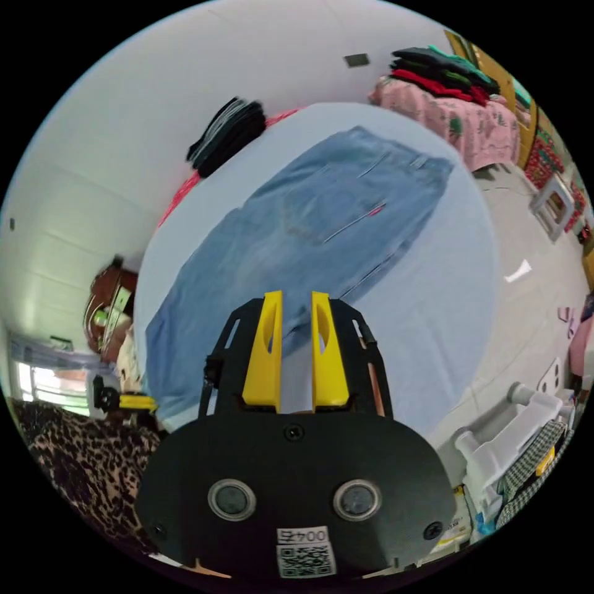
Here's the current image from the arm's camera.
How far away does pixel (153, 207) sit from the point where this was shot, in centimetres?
95.5 cm.
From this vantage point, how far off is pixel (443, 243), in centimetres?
19.6 cm.
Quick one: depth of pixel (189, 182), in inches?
30.2 in.
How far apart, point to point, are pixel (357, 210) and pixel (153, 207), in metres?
1.499 m.
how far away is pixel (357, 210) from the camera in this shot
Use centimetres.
25.3 cm.
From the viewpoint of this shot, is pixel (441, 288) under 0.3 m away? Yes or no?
Yes.
